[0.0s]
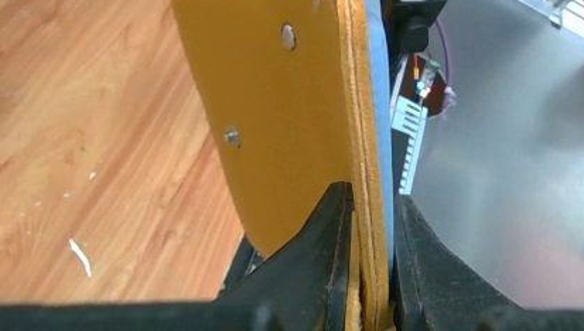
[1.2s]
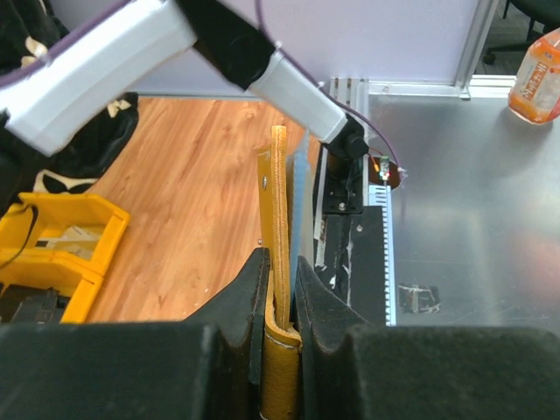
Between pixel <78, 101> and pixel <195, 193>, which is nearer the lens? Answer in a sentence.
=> The nearer one is pixel <78, 101>.
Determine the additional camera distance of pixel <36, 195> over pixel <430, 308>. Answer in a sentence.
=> It's 3.9 inches farther away.
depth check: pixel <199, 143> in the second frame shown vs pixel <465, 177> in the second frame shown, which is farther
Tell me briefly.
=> Farther: pixel <199, 143> in the second frame shown
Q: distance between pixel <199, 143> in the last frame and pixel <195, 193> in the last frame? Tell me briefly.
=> Best guess: 5.5 inches.
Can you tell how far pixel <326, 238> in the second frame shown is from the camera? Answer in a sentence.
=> The camera is 24.6 inches from pixel <326, 238> in the second frame shown.
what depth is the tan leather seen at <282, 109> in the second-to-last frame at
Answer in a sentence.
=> It's roughly 6.0 inches from the lens.
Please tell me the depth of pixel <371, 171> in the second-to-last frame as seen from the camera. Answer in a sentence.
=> Its depth is about 4.5 inches.
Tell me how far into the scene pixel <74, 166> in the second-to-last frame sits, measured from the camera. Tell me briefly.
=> Roughly 21.3 inches.
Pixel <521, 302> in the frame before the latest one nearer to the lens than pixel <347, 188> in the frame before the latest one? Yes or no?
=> No.
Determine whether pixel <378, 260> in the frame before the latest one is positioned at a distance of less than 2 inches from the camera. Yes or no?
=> No.
